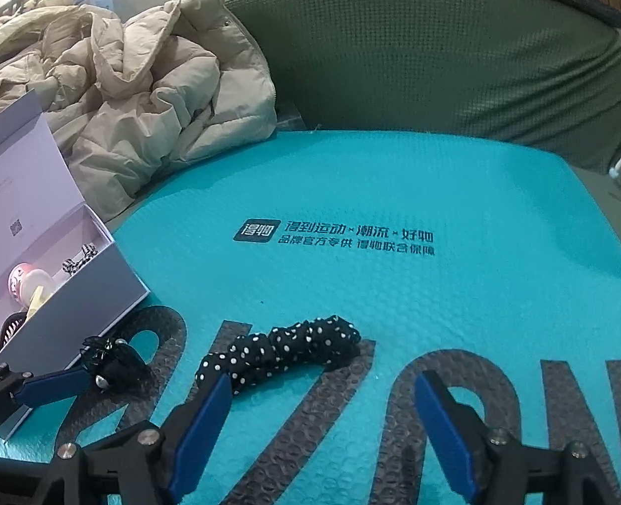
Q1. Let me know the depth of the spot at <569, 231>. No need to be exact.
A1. Around 23 cm.

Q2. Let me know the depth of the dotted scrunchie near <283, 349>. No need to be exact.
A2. Around 17 cm.

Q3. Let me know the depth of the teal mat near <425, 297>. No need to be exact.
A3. Around 21 cm.

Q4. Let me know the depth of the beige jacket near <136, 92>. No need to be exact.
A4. Around 42 cm.

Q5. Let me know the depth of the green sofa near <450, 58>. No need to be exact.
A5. Around 41 cm.

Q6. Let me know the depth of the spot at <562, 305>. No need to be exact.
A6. Around 18 cm.

